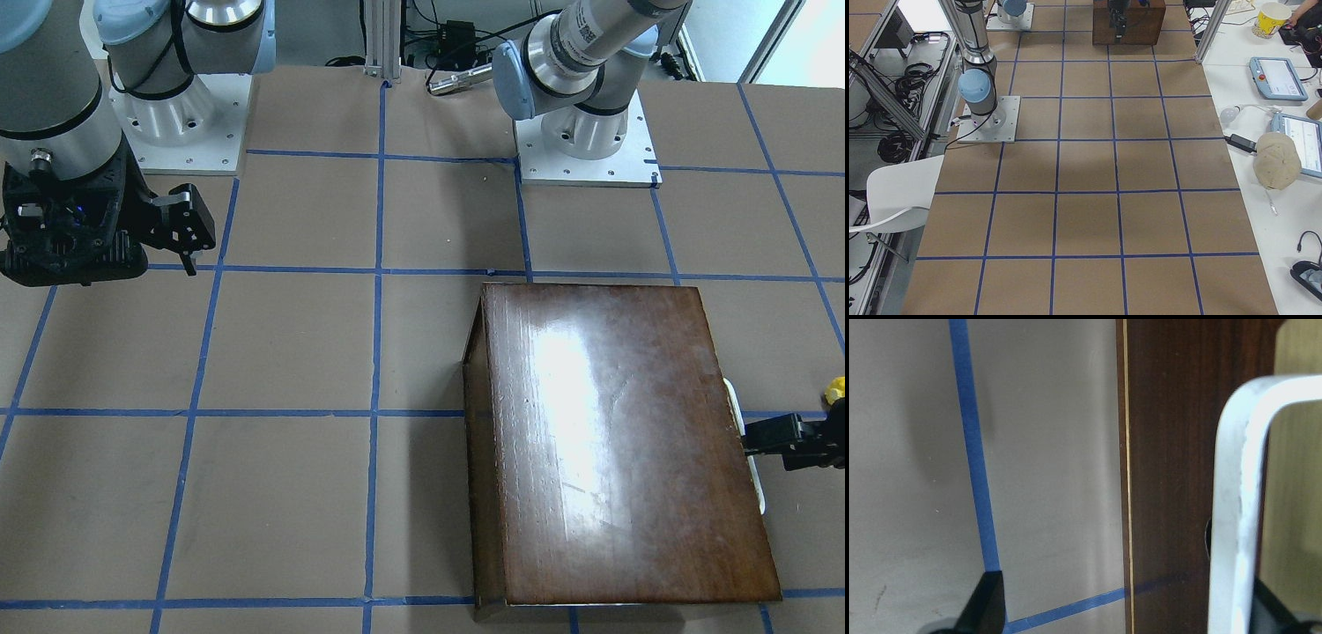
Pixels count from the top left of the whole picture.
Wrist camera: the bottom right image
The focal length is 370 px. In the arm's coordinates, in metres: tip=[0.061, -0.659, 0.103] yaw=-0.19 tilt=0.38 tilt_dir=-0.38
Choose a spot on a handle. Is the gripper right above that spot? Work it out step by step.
Handle: at (1236, 491)
Spot straight below the gripper: (1046, 501)
Error right in the image ≈ 0.025 m
Error up in the image ≈ 0.048 m
Image right, in the arm's axes = (cos(yaw), sin(yaw)) = (cos(-0.19), sin(-0.19)) = (0.982, -0.189)
Image up, in the arm's axes = (-sin(yaw), cos(yaw)) = (0.189, 0.982)
Move = error right × image right + error up × image up = 0.025 × (0.982, -0.189) + 0.048 × (0.189, 0.982) = (0.034, 0.042) m
Goal = tip + move = (0.061, -0.659) + (0.034, 0.042) = (0.095, -0.617) m
Distance to move = √(0.034² + 0.042²) = 0.054 m
Lined up (within 0.02 m)? 0.054 ≥ 0.02, so no
